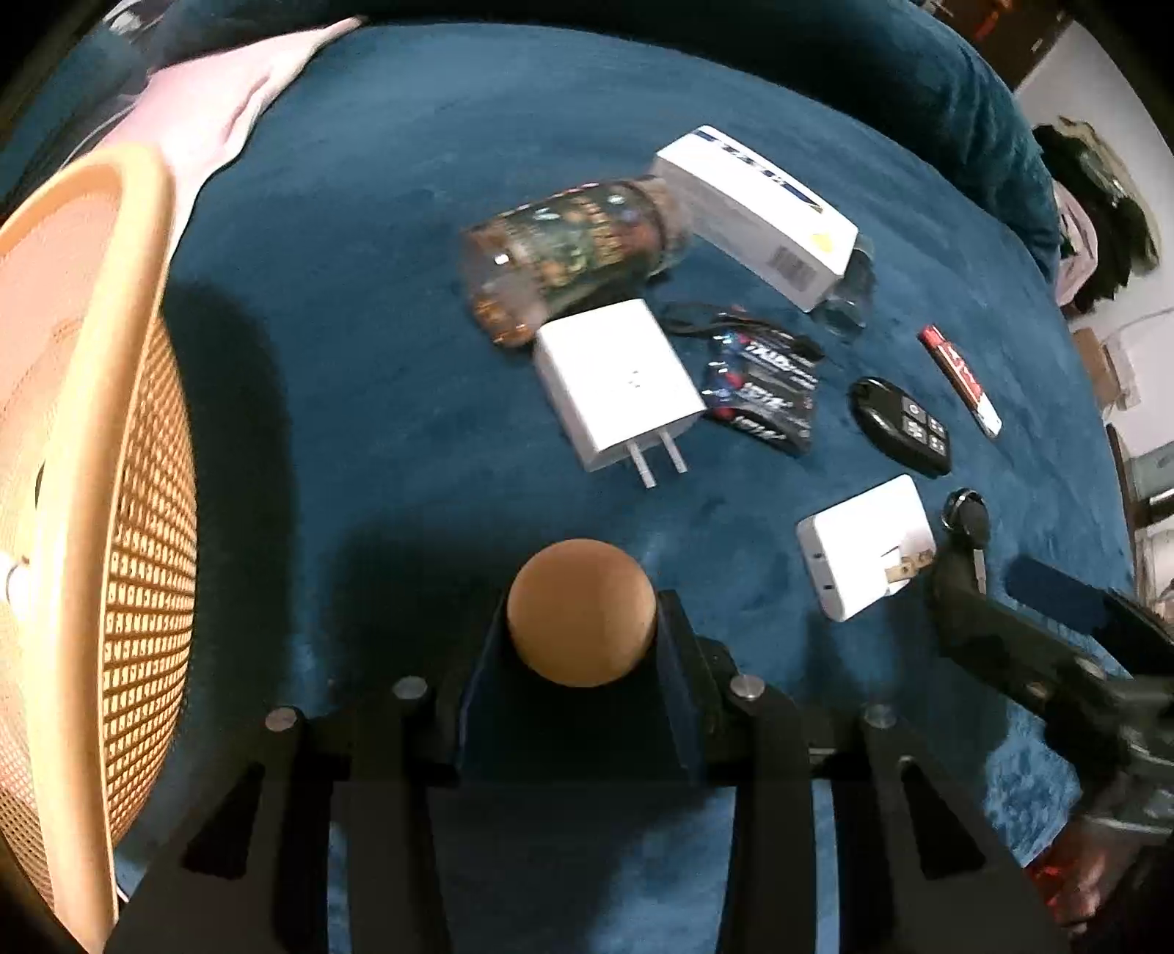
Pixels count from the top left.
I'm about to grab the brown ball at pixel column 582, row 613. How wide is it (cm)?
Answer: 3.7 cm
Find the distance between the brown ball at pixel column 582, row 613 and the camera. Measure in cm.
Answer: 10.8 cm
